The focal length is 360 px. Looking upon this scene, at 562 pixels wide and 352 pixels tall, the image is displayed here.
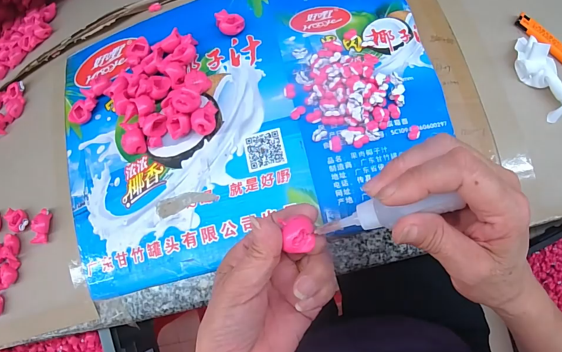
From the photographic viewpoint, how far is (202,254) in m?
0.32

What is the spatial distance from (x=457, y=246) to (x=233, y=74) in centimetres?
26.6

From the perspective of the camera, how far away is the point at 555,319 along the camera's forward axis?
0.656ft

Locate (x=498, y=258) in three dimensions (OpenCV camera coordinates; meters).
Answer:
(0.117, 0.040, 0.166)

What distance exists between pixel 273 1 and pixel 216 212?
236 mm

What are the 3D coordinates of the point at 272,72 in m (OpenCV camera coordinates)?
(-0.010, -0.103, 0.349)

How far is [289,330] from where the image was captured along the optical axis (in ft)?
0.78

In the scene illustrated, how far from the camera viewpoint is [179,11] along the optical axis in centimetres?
37.9

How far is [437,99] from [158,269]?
1.031 feet

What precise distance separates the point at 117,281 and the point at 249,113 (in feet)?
0.68

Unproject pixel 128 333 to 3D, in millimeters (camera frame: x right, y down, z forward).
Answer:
(-229, 214, 454)

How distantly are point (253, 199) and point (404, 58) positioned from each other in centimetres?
20.6

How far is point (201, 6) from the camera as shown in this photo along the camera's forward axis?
1.233 feet

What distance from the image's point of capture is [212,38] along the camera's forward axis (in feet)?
1.20

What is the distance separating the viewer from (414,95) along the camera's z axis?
33.3cm

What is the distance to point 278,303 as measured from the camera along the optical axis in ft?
0.82

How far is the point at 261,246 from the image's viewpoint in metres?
0.23
